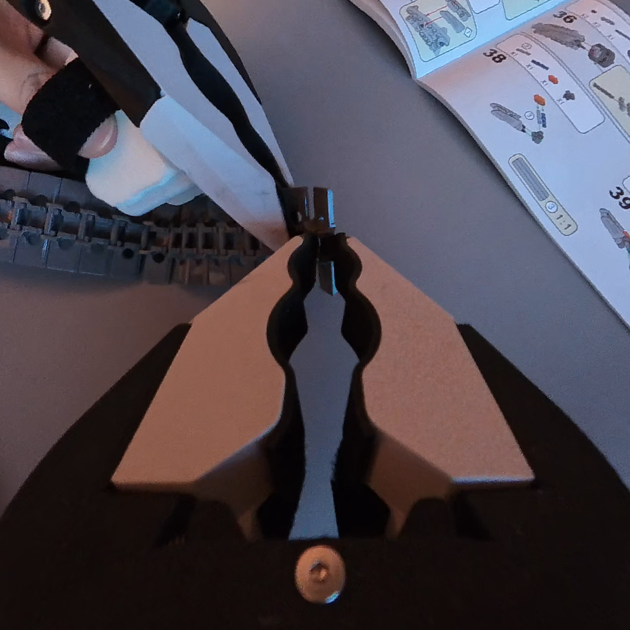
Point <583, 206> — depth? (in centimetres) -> Around 20.2 centimetres
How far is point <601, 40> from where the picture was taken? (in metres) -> Around 0.216 metres
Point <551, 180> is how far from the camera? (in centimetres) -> Around 20.3 centimetres
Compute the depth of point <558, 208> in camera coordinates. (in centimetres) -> Around 20.1 centimetres
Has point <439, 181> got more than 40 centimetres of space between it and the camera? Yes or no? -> No
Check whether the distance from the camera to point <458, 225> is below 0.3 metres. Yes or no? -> Yes
